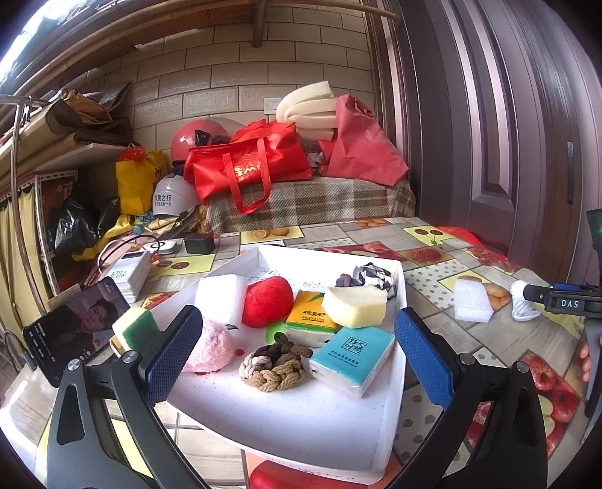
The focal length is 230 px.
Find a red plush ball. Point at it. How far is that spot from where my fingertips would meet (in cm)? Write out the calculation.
Where the fingertips would meet: at (297, 307), depth: about 13.1 cm
Red plush ball: at (268, 301), depth: about 22.7 cm
Ahead = object depth - fingertip depth = 22.7 - 13.1 = 9.6 cm
Right of the fingertips: about -3.0 cm
Down from the fingertips: about 2.0 cm
Straight-line distance = sqrt(ahead^2 + right^2 + down^2) = sqrt(9.6^2 + (-3.0)^2 + 2.0^2) = 10.3 cm
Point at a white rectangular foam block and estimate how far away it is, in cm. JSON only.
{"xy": [220, 296], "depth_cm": 22.7}
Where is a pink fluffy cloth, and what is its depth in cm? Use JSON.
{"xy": [212, 354], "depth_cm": 17.4}
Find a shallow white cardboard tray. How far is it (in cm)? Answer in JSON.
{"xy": [312, 428], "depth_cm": 13.5}
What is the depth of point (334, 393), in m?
0.167
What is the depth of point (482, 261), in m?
0.376
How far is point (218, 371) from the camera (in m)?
0.189
